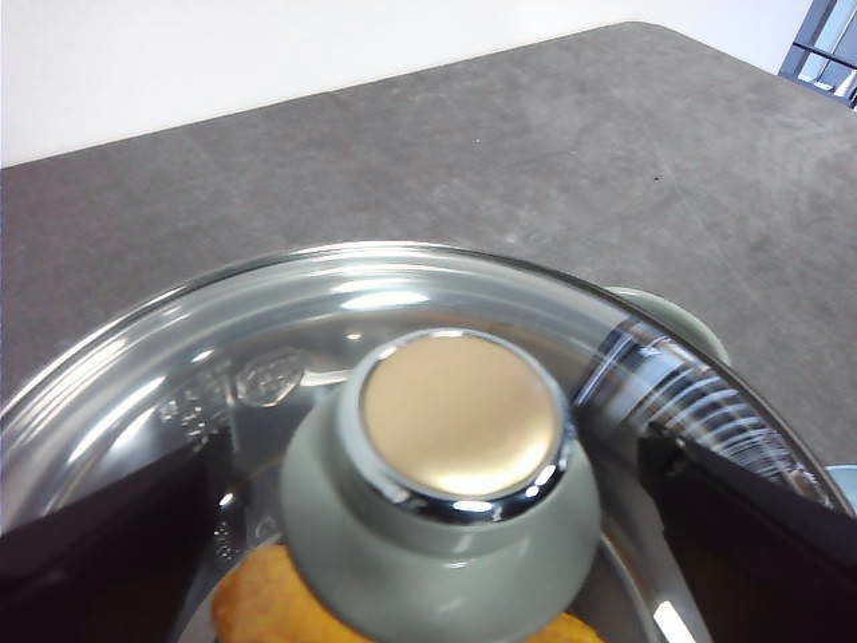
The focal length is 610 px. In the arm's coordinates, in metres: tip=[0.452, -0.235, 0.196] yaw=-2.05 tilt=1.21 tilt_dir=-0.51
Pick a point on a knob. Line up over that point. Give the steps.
Knob: pixel (455, 429)
Going straight down, the gripper lands at: (437, 444)
Error right in the picture ≈ 0.003 m
Error up in the picture ≈ -0.005 m (measured parallel to the ground, though from here the point appears above the landing spot)
Picture right, in the arm's axes = (cos(yaw), sin(yaw)) = (cos(-2.05), sin(-2.05)) = (-0.461, -0.887)
Picture up, in the arm's axes = (-sin(yaw), cos(yaw)) = (0.887, -0.461)
Move = error right × picture right + error up × picture up = 0.003 × (-0.461, -0.887) + (-0.005) × (0.887, -0.461) = (-0.006, 0.000) m
New position = tip + move = (0.452, -0.235) + (-0.006, 0.000) = (0.446, -0.235) m
Distance to move = √((-0.006)² + 0.000²) = 0.006 m
Lined up before the move (within 0.02 m)? 0.006 < 0.02, so yes
